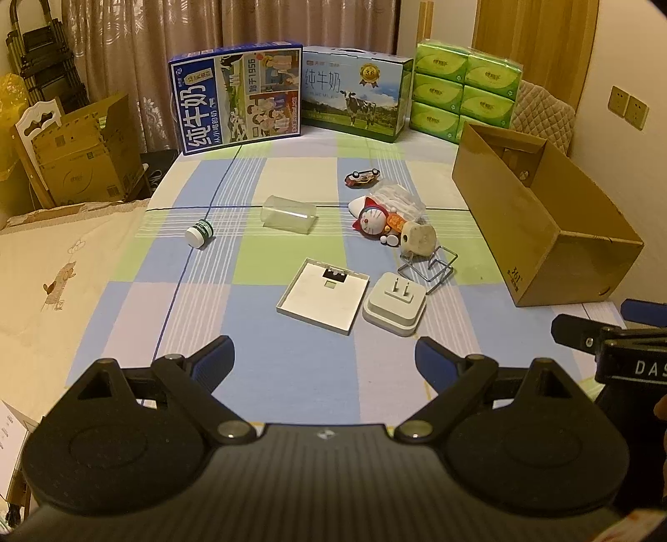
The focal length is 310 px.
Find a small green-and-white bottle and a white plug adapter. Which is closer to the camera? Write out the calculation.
Small green-and-white bottle: pixel (199, 234), depth ≈ 40.8 cm
White plug adapter: pixel (395, 303), depth ≈ 32.8 cm
Depths: 32.8 < 40.8
Closer: white plug adapter
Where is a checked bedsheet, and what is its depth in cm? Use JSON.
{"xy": [292, 367], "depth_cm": 30.2}
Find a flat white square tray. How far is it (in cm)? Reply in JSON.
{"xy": [323, 297], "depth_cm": 36.5}
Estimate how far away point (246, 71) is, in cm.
53.4
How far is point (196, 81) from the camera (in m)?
0.510
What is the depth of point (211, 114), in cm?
57.7
